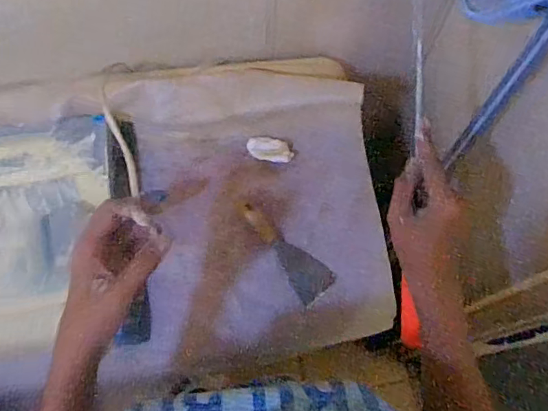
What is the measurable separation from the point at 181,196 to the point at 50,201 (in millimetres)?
167

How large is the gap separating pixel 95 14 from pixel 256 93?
0.730 feet

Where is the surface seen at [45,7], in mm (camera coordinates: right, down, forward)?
(-274, -238, 607)

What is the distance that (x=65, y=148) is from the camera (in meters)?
0.668

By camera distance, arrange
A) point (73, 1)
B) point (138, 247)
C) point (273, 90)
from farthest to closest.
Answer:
point (273, 90) → point (73, 1) → point (138, 247)

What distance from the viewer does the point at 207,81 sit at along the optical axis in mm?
697

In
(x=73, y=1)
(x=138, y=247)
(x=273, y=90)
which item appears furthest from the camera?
(x=273, y=90)

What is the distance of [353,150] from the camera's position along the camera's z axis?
2.263 ft

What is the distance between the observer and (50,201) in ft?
2.148

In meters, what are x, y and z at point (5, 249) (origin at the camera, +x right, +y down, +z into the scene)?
(-0.341, 0.055, 0.642)

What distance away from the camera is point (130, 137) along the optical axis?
693 millimetres

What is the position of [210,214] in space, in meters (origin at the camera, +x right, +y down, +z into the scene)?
(-0.086, 0.012, 0.687)

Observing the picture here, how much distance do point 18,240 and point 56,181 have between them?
0.285 ft

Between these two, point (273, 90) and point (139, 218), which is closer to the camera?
point (139, 218)

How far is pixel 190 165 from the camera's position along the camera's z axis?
693mm

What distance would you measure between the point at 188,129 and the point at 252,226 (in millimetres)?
160

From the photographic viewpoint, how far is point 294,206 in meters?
0.684

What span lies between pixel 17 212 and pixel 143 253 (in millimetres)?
336

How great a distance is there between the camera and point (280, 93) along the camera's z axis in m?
0.684

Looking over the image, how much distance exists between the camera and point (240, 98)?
0.690m

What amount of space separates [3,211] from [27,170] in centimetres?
6.1

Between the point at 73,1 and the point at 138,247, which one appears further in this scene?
the point at 73,1

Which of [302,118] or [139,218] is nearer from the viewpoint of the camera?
[139,218]
